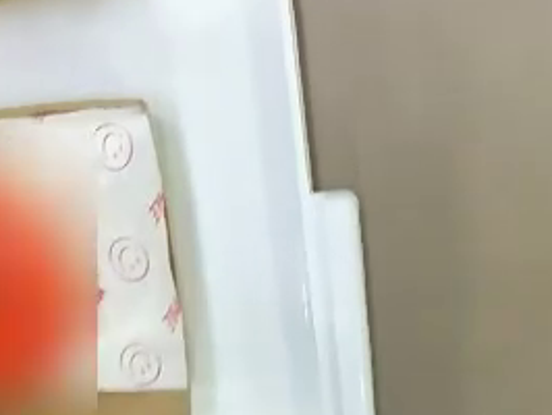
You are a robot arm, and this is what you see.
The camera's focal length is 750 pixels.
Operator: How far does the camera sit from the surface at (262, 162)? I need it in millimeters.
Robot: 271 millimeters from the camera.
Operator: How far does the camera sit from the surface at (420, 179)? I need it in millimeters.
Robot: 267 millimeters from the camera.
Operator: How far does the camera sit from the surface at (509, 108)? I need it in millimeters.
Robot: 256 millimeters from the camera.
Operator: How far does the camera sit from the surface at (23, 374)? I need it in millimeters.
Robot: 277 millimeters from the camera.
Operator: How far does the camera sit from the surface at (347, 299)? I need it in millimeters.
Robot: 254 millimeters from the camera.
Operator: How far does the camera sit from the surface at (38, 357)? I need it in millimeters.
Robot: 274 millimeters from the camera.
